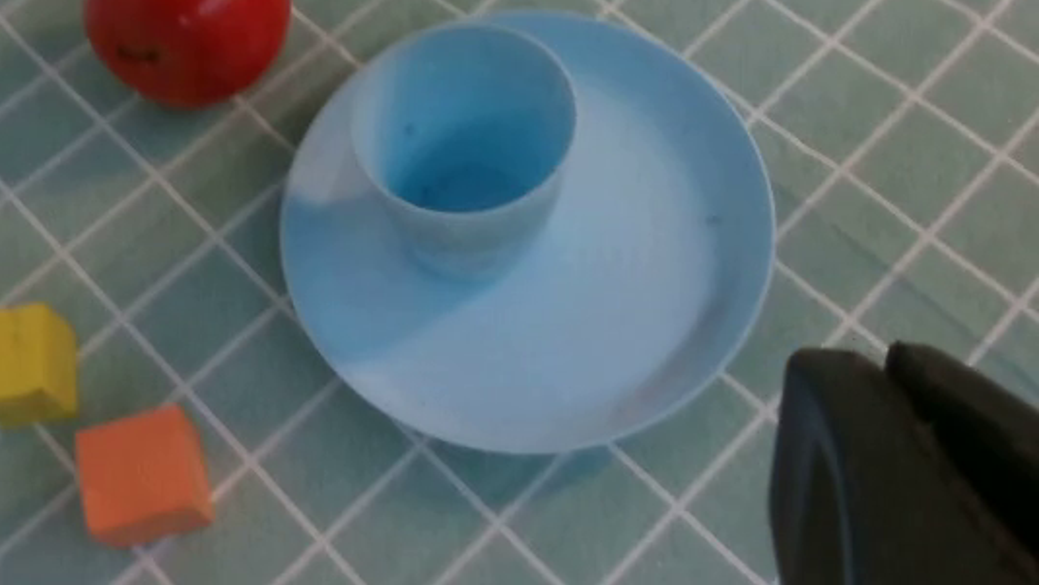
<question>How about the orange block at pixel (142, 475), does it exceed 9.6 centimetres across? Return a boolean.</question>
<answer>false</answer>
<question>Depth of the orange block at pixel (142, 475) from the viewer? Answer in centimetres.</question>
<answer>Around 40.0 centimetres.</answer>
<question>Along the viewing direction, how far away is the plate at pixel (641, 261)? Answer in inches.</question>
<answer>Looks like 18.0 inches.</answer>
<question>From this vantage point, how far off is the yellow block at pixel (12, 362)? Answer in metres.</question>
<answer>0.418 metres.</answer>
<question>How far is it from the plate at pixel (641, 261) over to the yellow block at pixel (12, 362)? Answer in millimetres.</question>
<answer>That's roughly 234 millimetres.</answer>
